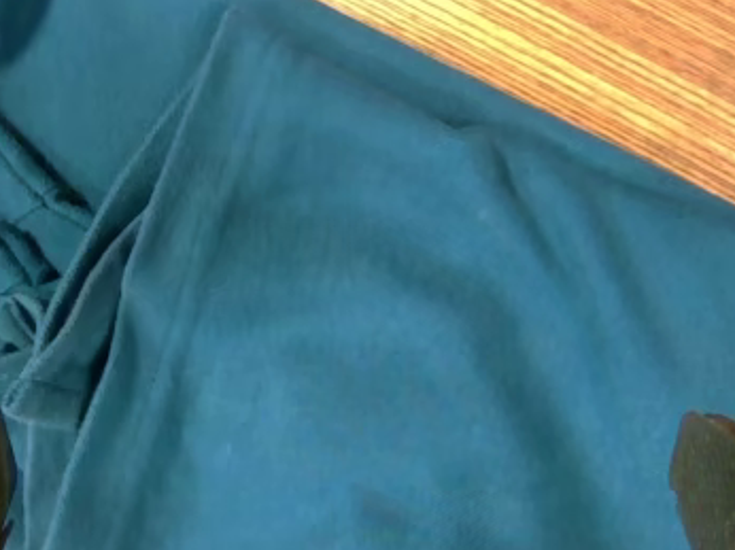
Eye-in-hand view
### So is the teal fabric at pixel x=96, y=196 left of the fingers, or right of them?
left

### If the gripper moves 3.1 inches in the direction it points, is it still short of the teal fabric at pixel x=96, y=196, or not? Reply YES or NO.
YES

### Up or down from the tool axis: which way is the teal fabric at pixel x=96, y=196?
down

